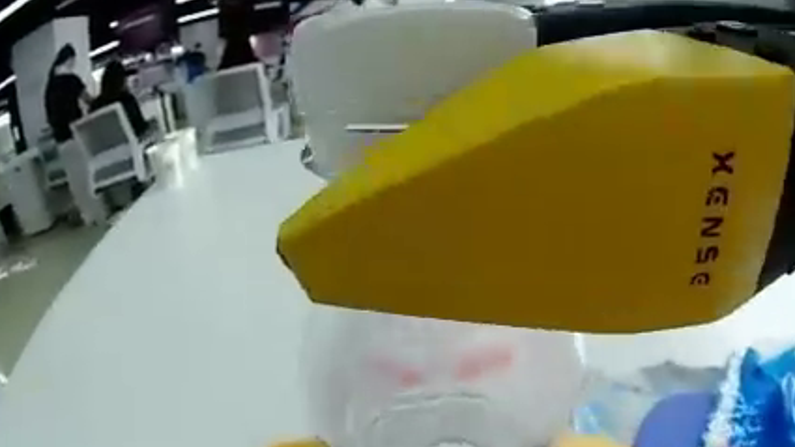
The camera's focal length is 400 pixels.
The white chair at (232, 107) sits 2044 millimetres from the camera.
